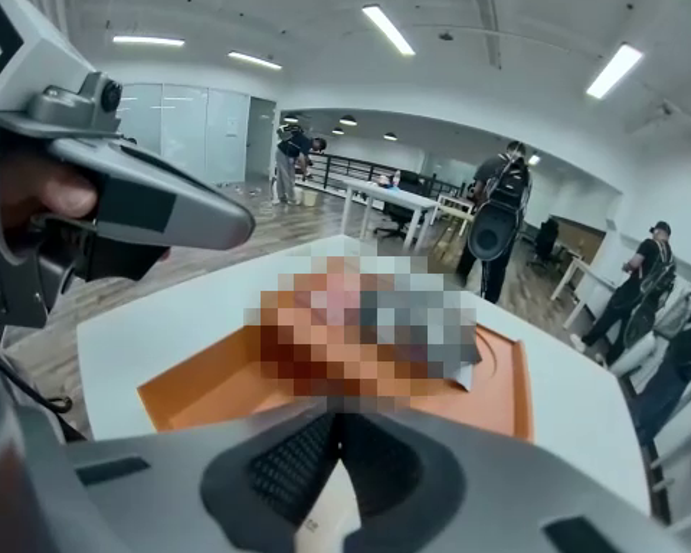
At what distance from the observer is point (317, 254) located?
471 mm

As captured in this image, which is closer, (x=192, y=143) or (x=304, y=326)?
(x=304, y=326)

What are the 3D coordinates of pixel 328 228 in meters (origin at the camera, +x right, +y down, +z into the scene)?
(-0.235, -0.689, 3.060)

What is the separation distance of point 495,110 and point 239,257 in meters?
4.58

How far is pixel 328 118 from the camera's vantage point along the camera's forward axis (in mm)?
5356

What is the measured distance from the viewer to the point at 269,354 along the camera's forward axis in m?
0.20

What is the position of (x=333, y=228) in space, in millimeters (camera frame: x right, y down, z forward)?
(-175, -696, 3094)

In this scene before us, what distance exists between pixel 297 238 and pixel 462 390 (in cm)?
256.1

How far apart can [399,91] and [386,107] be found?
0.41 m

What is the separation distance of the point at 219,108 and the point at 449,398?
20.479 feet

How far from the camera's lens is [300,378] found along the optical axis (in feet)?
0.63

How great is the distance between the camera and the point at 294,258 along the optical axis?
433 millimetres

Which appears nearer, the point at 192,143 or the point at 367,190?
the point at 367,190

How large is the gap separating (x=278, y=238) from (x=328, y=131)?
4769 millimetres

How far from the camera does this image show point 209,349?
0.478ft

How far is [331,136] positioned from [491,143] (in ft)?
13.31

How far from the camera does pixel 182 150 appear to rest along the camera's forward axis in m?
3.73

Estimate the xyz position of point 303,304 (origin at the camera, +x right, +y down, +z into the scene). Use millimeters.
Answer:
(-38, 25, 192)

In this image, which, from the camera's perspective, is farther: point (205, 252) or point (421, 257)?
point (421, 257)

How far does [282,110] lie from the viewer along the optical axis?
518.2 centimetres

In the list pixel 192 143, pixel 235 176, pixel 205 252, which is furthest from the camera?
pixel 235 176

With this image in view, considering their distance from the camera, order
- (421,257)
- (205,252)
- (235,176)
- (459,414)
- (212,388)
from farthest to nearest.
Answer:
(235,176) → (421,257) → (205,252) → (212,388) → (459,414)

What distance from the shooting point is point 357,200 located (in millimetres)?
4892
